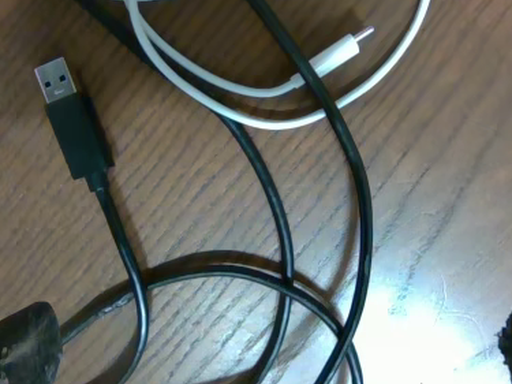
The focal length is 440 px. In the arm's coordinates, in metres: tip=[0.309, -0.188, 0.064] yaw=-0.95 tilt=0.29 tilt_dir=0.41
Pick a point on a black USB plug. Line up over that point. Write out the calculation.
Black USB plug: at (79, 134)
Going straight down, the gripper lands at: (263, 252)
Offset right in the picture ≈ -0.062 m
Offset up in the picture ≈ 0.043 m
Picture right, in the arm's axes = (cos(yaw), sin(yaw)) = (cos(-0.95), sin(-0.95)) = (0.582, -0.813)
Picture up, in the arm's axes = (-sin(yaw), cos(yaw)) = (0.813, 0.582)
Move = offset right × picture right + offset up × picture up = -0.062 × (0.582, -0.813) + 0.043 × (0.813, 0.582) = (-0.001, 0.075) m
Goal = tip + move = (0.309, -0.188) + (-0.001, 0.075) = (0.308, -0.113) m
Distance to move = √((-0.001)² + 0.075²) = 0.075 m
Lined up already (within 0.02 m)? 0.075 ≥ 0.02, so no
